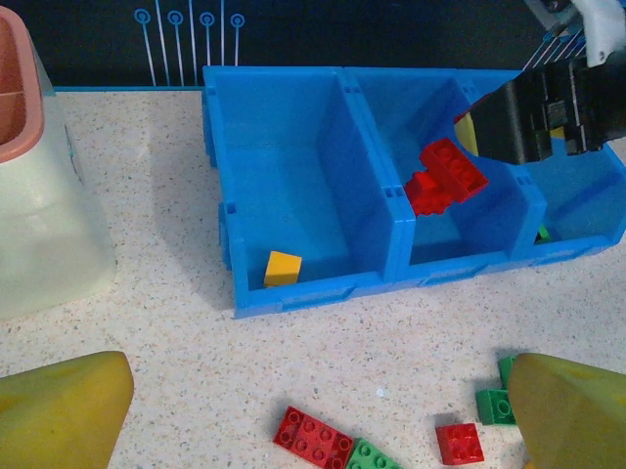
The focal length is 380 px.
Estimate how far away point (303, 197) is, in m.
0.46
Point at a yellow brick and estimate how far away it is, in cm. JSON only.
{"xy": [283, 267], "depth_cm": 37.7}
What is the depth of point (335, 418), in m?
0.35
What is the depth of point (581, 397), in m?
0.07
